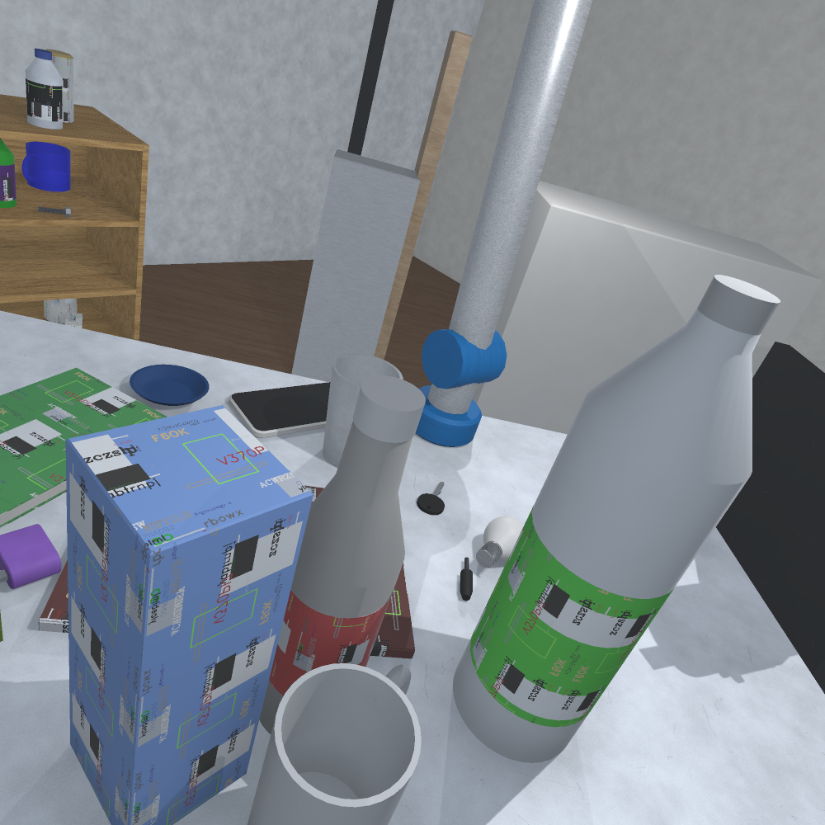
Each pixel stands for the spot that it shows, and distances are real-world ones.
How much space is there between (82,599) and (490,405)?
134.7 centimetres

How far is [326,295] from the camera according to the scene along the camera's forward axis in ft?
7.370

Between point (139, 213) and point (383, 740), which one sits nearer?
point (383, 740)

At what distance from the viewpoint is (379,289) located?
2241 mm

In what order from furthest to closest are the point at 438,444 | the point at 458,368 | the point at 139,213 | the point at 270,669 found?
the point at 139,213 → the point at 438,444 → the point at 458,368 → the point at 270,669

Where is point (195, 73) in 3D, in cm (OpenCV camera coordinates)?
(-91.6, -142.6, 265.1)

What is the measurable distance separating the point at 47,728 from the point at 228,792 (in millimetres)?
105

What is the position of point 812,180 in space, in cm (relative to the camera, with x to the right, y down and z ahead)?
(163.9, -95.2, 258.1)

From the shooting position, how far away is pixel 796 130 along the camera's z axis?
8.484ft

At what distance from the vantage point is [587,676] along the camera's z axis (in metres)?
0.359

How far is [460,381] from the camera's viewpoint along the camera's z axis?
648 millimetres

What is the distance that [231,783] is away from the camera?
0.345 m

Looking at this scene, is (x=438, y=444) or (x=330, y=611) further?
(x=438, y=444)

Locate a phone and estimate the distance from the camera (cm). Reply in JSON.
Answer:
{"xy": [282, 409], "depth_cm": 65.5}

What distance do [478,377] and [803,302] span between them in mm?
1163

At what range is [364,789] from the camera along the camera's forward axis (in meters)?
0.347

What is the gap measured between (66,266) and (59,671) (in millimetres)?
1439

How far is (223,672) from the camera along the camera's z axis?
275mm

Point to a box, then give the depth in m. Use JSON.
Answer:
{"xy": [174, 605], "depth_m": 0.226}
